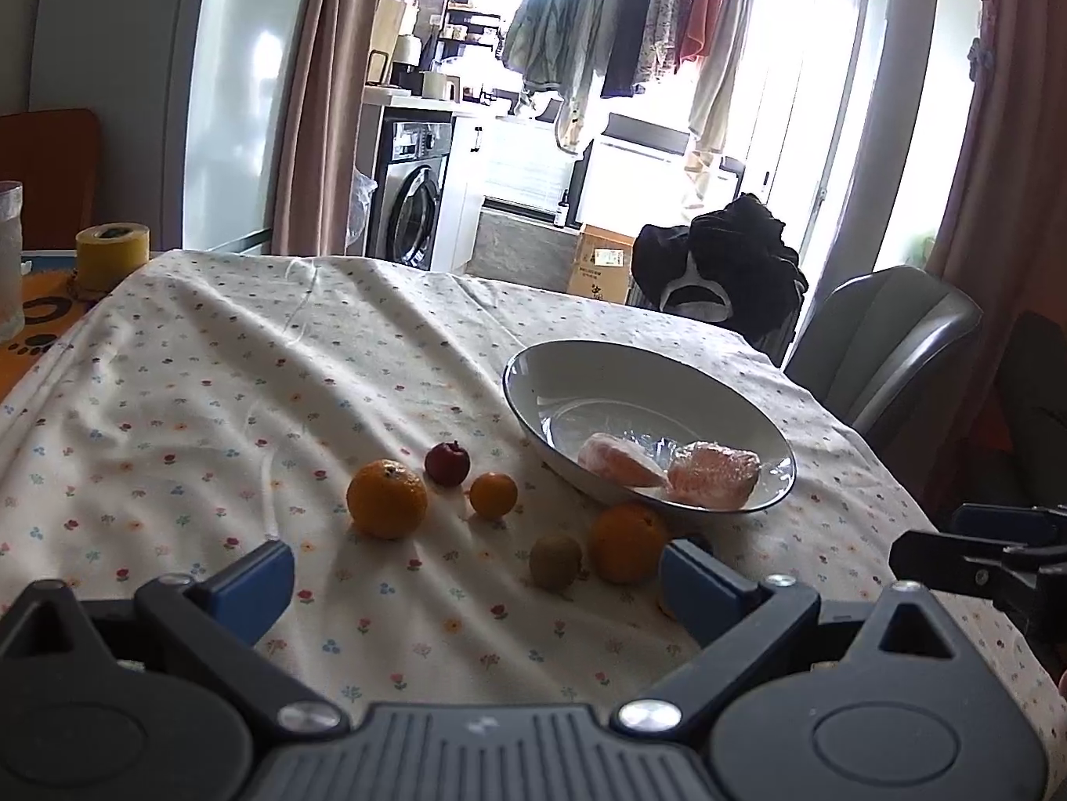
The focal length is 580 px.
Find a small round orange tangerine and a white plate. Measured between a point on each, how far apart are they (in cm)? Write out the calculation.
Small round orange tangerine: pixel (385, 498), depth ~ 27.0 cm
White plate: pixel (567, 392), depth ~ 42.4 cm
Gap across the image ~ 12.2 cm
Depth gap = 42.4 - 27.0 = 15.4 cm
Distance = sqrt(gap across the image**2 + depth gap**2) = sqrt(12.2**2 + 15.4**2) = 19.6 cm
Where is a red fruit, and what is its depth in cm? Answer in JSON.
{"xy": [446, 463], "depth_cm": 32.2}
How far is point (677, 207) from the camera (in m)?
2.579
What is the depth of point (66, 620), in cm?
6.9
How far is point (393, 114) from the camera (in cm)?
163.3
